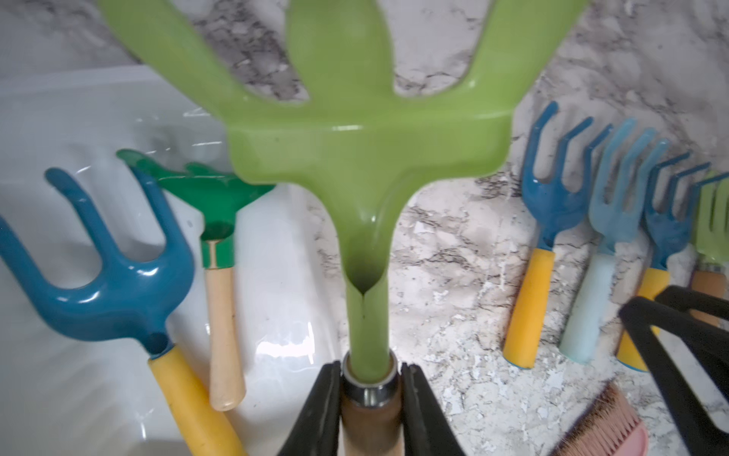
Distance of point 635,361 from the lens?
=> 26.9 cm
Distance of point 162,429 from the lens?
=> 18.8 cm
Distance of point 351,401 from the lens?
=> 7.9 cm
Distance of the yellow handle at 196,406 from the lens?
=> 16.7 cm
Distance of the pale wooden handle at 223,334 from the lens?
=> 17.3 cm
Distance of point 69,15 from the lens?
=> 14.9 cm
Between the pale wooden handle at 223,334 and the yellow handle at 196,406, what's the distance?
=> 4.5 cm
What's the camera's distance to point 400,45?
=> 19.6 cm
